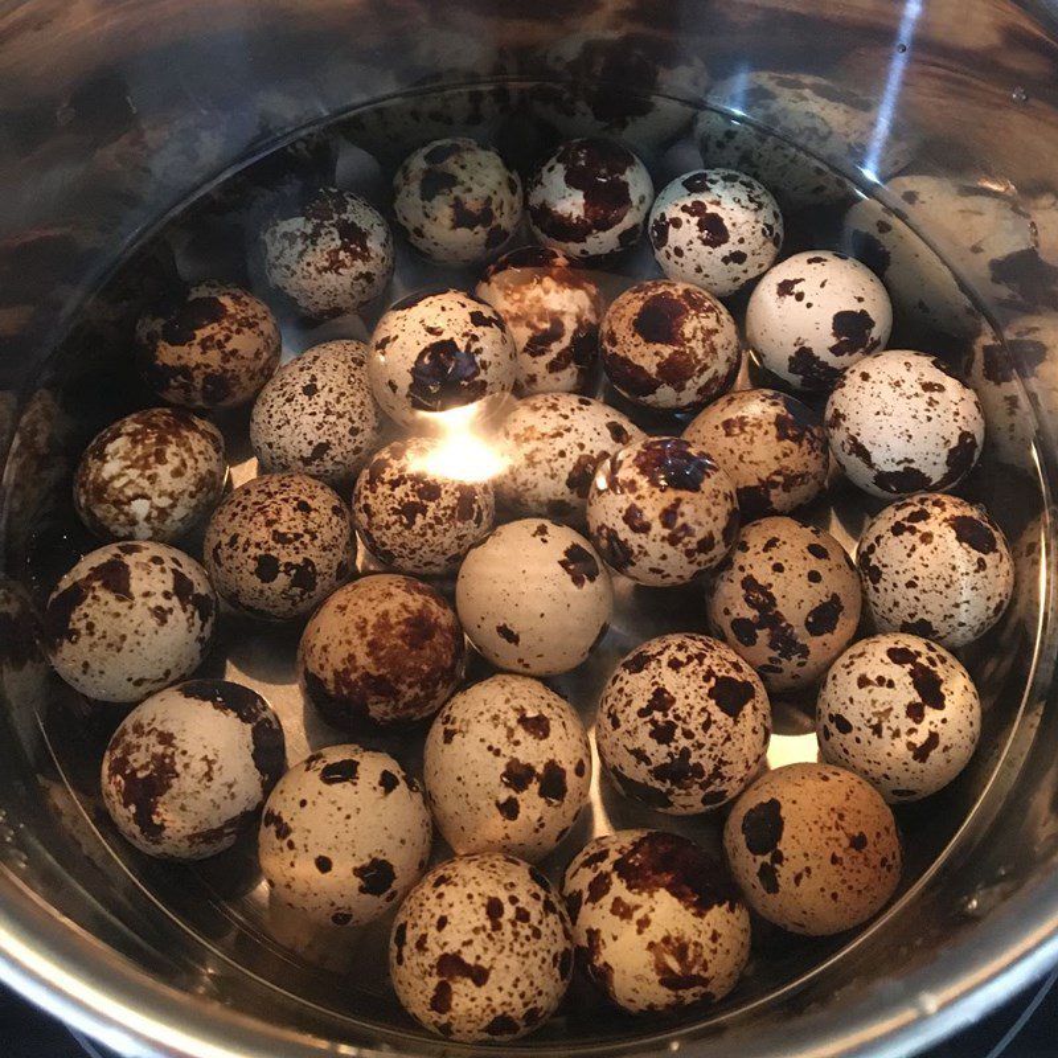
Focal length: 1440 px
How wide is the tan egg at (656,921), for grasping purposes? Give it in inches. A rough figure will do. I'd say 1 in.
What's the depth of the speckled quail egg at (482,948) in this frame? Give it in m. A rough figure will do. Roughly 0.20 m from the viewpoint.
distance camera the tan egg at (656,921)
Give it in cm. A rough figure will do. Maybe 21 cm.
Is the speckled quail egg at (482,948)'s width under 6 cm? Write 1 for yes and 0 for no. 1
